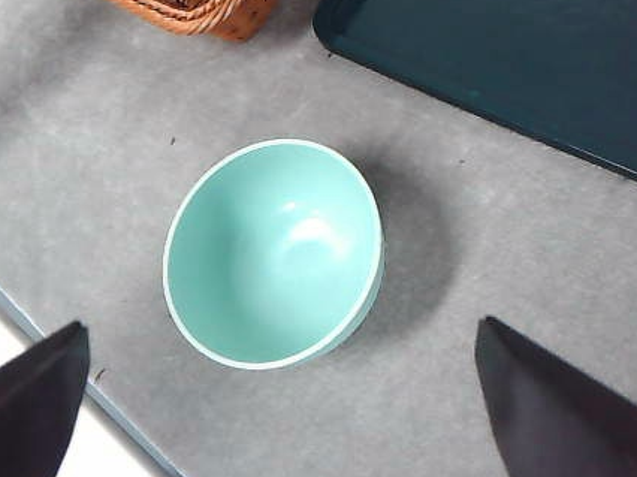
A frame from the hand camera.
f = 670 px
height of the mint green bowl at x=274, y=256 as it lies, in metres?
It's 0.077 m tall.
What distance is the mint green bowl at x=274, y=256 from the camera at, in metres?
It's roughly 0.379 m from the lens.
